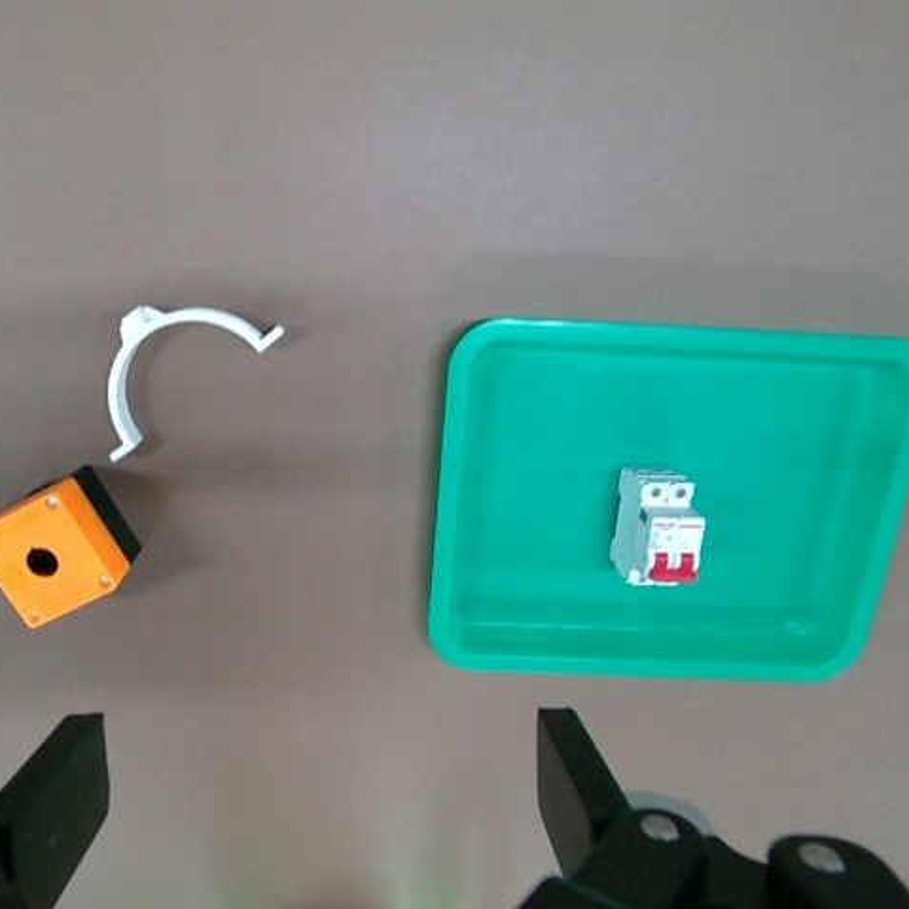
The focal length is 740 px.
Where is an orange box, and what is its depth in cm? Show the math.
Location: (59, 550)
Endpoints: (27, 499), (89, 601)
Apparent size = sqrt((89 - 27)**2 + (601 - 499)**2) = 119 px
Physical size ~ 8.0 cm
Depth = focal length * physical size / apparent size = 740 * 8.0 / 119 = 49.7 cm
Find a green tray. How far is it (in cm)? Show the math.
Location: (796, 430)
Endpoints: (440, 491), (901, 514)
Apparent size = sqrt((901 - 440)**2 + (514 - 491)**2) = 462 px
Physical size ~ 32.6 cm
Depth = focal length * physical size / apparent size = 740 * 32.6 / 462 = 52.2 cm
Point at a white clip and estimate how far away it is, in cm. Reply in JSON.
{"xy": [144, 320], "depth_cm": 48.8}
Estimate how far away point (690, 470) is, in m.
0.534
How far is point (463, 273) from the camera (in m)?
0.493
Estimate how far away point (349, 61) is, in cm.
45.4
